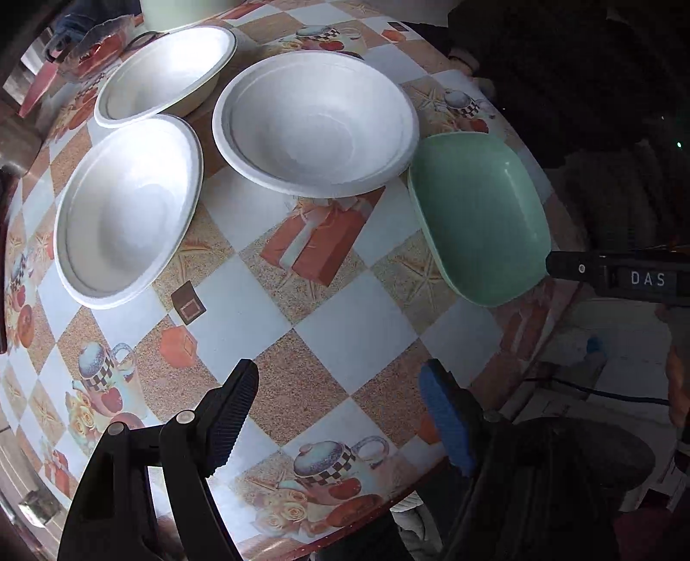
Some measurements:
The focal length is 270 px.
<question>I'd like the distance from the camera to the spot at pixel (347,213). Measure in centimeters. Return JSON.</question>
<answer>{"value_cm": 19}</answer>
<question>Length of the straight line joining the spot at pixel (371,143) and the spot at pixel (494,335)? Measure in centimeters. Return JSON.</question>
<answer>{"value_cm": 19}</answer>
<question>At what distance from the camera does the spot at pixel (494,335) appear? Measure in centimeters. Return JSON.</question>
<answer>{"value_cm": 21}</answer>
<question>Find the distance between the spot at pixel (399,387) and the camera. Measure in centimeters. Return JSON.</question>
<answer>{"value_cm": 19}</answer>
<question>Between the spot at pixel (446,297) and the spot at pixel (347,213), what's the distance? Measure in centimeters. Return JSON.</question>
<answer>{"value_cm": 10}</answer>
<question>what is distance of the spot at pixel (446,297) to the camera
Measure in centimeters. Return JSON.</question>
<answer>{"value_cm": 20}</answer>
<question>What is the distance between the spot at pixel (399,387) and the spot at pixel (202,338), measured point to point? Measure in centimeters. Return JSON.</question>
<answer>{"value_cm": 15}</answer>
